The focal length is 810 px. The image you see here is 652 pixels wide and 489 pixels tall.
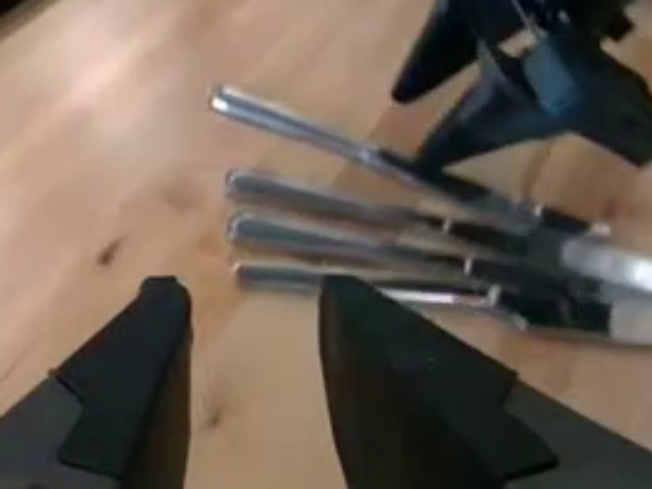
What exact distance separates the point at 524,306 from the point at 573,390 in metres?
0.041

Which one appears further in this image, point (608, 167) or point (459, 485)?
point (608, 167)

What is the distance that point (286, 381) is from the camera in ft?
1.105

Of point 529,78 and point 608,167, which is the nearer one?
point 529,78

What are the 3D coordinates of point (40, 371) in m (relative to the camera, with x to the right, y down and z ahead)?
(-0.121, 0.054, 0.331)

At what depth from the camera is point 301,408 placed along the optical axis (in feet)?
1.076

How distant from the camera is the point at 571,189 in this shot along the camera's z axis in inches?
16.68

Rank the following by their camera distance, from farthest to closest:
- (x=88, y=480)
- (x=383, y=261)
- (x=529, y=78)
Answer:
(x=383, y=261)
(x=529, y=78)
(x=88, y=480)

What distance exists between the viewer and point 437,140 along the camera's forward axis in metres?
0.378

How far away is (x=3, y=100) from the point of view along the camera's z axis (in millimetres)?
462

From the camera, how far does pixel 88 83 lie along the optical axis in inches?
18.75

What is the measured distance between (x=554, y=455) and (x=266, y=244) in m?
0.326

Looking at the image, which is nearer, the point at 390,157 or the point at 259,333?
the point at 259,333

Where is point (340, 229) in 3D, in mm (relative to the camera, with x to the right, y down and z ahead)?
(5, -8, 397)

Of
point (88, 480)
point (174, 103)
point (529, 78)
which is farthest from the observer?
point (174, 103)

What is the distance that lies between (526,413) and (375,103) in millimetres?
408

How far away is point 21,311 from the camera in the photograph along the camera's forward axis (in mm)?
352

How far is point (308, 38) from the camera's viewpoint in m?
0.515

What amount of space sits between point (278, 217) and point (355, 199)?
0.040m

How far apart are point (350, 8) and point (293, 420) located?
1.044 feet

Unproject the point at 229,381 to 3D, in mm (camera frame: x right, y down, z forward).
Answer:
(-41, 56, 335)

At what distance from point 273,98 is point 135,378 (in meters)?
0.410

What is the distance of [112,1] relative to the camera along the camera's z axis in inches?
21.48
